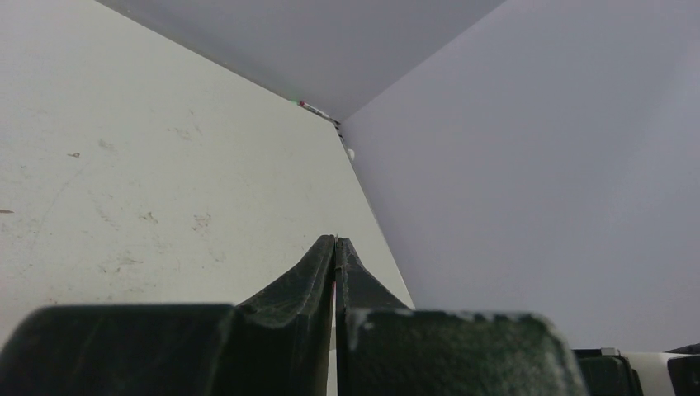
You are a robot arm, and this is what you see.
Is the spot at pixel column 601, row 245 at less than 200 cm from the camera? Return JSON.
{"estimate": true}

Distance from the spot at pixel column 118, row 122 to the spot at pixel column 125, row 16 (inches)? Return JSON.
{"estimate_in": 8.8}

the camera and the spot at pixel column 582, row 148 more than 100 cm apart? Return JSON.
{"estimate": false}

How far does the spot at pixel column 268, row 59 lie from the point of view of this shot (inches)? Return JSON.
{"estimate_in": 30.7}

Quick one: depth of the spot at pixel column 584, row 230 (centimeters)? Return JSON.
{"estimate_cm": 73.0}

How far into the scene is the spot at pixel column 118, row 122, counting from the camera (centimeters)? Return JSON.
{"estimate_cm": 43.3}

